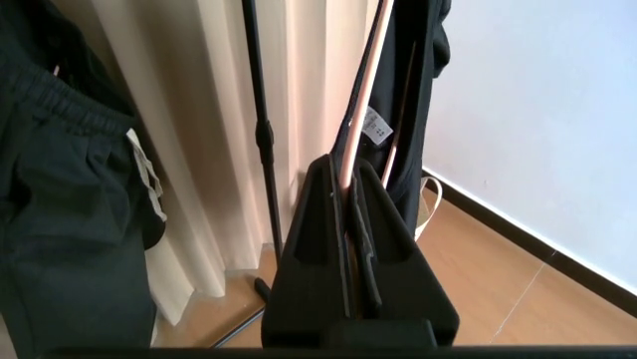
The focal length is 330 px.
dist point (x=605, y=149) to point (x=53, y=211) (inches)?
Roughly 53.6 in.
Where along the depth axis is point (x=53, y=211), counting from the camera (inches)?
Roughly 10.4 in.
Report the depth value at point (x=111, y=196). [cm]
Roughly 35.9 cm.
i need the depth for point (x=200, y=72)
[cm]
Roughly 72.3 cm.
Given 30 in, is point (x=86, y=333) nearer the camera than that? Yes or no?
Yes.
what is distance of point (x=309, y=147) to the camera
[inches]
Roughly 46.2 in.
